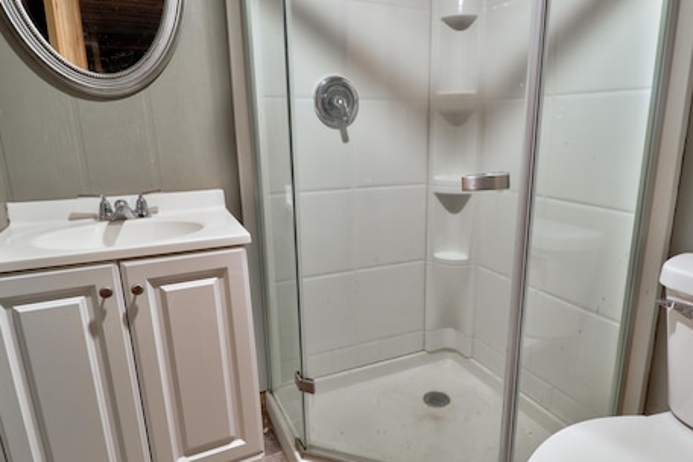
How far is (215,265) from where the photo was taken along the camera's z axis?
1260 millimetres

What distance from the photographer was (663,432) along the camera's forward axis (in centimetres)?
105

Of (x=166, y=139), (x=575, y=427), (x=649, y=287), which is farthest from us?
(x=166, y=139)

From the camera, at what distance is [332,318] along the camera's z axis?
187 cm

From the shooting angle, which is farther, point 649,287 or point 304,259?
point 304,259

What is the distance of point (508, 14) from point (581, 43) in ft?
1.10

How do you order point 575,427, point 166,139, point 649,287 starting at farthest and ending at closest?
point 166,139 > point 649,287 > point 575,427

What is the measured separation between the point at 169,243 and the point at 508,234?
0.98 meters

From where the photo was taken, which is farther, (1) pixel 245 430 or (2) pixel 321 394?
(2) pixel 321 394

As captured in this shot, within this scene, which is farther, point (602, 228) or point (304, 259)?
point (304, 259)

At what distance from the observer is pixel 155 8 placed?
154cm

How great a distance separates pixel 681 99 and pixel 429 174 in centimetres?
90

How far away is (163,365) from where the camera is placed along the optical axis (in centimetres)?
128

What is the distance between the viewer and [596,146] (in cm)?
134

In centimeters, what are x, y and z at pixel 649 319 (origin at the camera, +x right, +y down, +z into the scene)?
(87, 26, 130)

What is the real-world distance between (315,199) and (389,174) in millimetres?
321

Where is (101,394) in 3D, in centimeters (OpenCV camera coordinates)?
(-63, 42, 123)

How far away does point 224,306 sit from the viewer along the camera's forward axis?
1299mm

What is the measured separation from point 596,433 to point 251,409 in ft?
3.06

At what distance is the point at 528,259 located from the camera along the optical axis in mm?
1180

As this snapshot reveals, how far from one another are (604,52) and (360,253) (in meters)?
1.06

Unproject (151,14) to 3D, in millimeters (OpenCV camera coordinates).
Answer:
(-610, -677, 1542)

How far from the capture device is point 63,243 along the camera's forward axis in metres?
1.40
